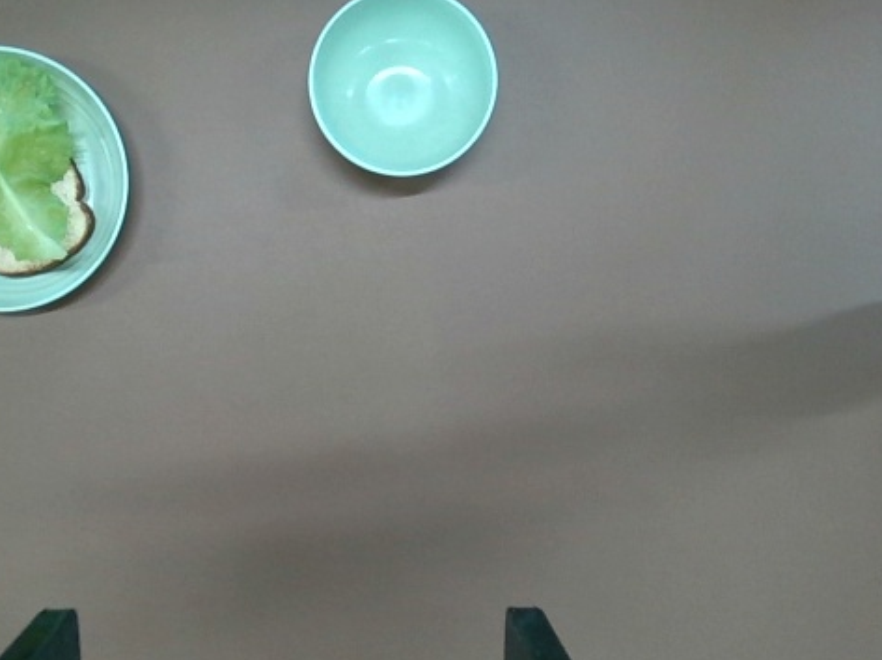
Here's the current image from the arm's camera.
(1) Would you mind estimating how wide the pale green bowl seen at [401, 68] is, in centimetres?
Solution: 13.4 centimetres
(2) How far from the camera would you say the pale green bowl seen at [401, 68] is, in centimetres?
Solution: 55.2 centimetres
